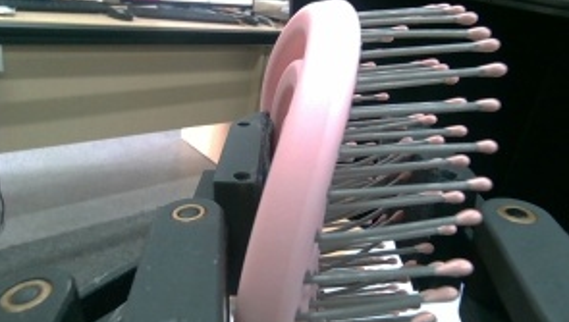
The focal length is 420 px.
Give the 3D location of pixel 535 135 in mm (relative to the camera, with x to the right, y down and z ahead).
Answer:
(648, -65, 1077)

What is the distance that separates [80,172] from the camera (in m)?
1.888

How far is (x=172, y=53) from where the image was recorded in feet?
5.063

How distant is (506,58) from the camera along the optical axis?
1.085 metres

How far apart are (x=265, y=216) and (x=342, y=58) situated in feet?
0.104

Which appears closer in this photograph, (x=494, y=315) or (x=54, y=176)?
(x=494, y=315)

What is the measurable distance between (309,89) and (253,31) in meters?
1.279

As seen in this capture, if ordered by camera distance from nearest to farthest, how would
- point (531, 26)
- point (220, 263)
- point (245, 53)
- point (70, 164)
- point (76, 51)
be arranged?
point (220, 263)
point (531, 26)
point (76, 51)
point (245, 53)
point (70, 164)

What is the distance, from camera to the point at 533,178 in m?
1.102

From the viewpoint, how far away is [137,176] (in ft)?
6.388

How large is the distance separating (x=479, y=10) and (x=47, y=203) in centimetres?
166.6

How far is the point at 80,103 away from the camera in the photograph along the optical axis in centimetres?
138.3

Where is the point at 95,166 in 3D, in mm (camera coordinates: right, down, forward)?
(-885, 26, 1954)

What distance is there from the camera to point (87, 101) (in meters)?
1.401

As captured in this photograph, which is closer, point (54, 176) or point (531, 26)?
point (531, 26)

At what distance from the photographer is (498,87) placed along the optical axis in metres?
1.115

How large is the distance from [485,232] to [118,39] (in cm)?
106.7

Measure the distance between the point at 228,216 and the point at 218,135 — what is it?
2.046 meters

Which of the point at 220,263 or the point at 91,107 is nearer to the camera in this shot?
the point at 220,263

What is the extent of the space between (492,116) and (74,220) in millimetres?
1482

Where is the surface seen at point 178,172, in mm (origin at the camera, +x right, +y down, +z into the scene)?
(-514, 54, 2030)

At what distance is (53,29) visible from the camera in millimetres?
890

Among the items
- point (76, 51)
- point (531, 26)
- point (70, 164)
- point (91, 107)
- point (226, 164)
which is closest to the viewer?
point (226, 164)
